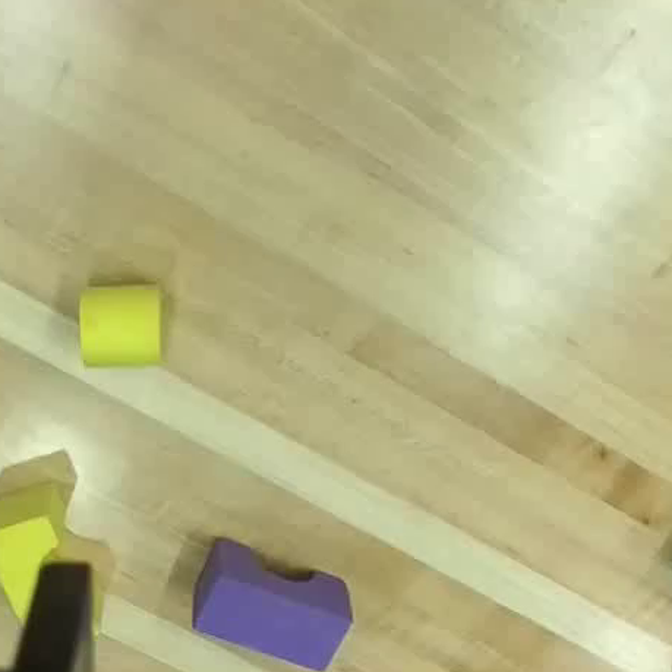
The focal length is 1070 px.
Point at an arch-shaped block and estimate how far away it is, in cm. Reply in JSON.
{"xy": [274, 608], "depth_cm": 54.9}
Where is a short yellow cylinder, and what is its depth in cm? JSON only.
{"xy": [120, 324], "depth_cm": 48.0}
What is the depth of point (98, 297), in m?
0.486
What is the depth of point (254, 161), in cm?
48.2
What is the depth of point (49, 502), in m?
0.543
